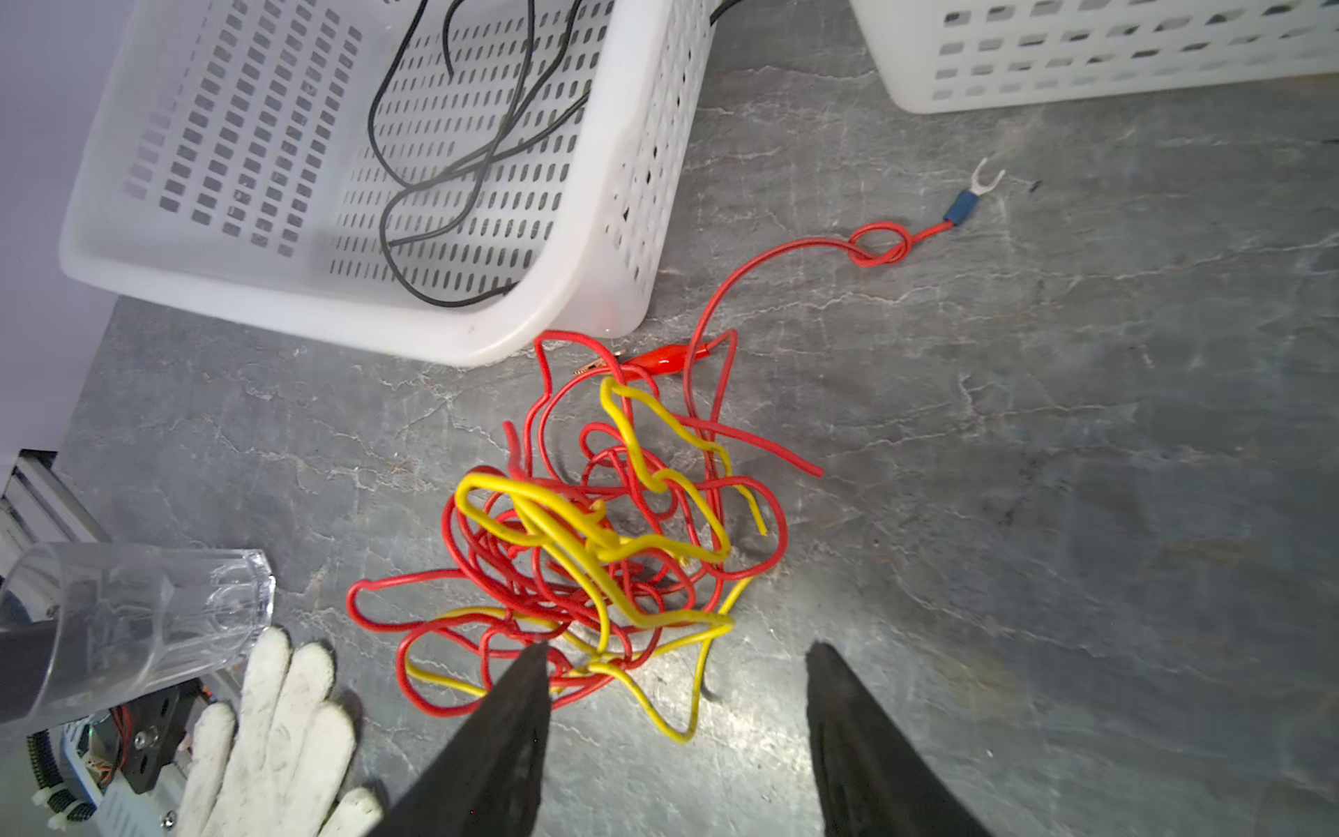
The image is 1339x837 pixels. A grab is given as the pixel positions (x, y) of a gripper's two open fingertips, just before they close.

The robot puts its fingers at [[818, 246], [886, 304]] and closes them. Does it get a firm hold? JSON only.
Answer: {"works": false, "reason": "slips"}

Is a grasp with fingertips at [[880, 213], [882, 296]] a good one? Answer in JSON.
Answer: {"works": true}

